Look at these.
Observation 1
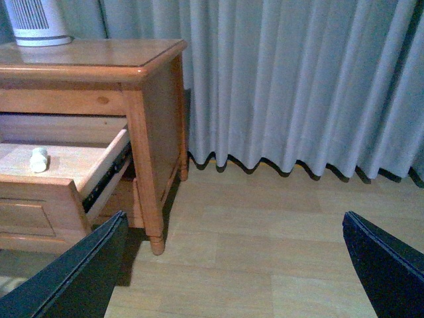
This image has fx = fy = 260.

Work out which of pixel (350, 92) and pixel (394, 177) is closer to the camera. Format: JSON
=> {"result": "pixel (350, 92)"}
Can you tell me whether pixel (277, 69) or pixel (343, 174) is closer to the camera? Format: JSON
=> {"result": "pixel (277, 69)"}
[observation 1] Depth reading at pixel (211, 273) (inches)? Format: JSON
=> {"result_in": 27.2}
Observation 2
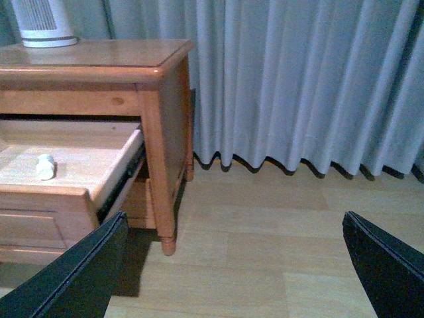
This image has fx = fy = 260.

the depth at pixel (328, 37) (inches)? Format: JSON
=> {"result_in": 32.1}
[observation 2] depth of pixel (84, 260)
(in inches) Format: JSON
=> {"result_in": 2.9}
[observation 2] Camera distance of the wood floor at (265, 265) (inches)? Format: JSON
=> {"result_in": 28.0}
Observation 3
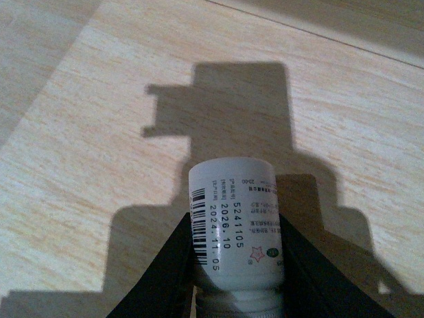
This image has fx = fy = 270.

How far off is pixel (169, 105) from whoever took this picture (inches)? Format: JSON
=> {"result_in": 5.1}
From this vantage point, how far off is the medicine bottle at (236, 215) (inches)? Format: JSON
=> {"result_in": 3.1}
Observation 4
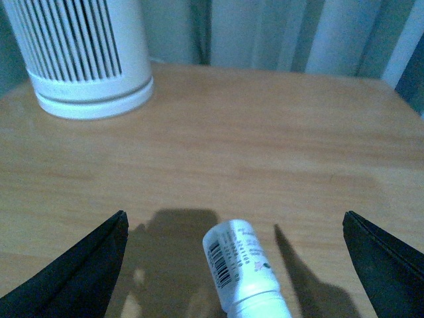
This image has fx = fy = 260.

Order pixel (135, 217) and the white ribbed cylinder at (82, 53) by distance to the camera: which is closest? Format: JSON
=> {"result": "pixel (135, 217)"}
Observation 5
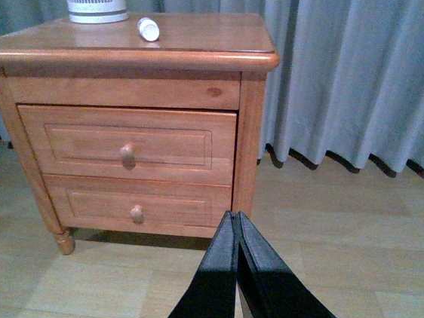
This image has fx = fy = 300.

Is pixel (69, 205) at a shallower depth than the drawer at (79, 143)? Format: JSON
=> {"result": false}
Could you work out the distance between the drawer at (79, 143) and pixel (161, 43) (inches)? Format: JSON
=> {"result_in": 9.2}
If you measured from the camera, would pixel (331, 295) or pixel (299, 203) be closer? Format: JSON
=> {"result": "pixel (331, 295)"}
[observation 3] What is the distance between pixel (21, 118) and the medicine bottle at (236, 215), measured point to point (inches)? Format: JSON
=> {"result_in": 4.4}
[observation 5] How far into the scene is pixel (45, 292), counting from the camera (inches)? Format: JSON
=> {"result_in": 25.7}
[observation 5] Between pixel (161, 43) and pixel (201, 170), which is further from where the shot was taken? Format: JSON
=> {"result": "pixel (201, 170)"}
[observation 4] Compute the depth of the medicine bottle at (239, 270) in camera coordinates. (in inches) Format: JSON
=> {"result_in": 4.6}
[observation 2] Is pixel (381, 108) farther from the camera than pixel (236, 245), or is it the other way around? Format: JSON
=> {"result": "pixel (381, 108)"}
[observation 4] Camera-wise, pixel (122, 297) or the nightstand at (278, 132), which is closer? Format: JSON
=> {"result": "pixel (122, 297)"}
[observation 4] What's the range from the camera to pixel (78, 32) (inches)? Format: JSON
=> {"result_in": 8.5}
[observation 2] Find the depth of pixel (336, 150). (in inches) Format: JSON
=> {"result_in": 41.0}
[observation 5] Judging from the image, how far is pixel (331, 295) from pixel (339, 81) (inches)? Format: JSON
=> {"result_in": 22.9}
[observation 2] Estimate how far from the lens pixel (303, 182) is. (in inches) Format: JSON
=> {"result_in": 40.9}
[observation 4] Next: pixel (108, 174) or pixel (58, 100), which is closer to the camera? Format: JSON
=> {"result": "pixel (108, 174)"}
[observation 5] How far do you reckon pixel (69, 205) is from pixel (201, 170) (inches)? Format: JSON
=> {"result_in": 11.9}
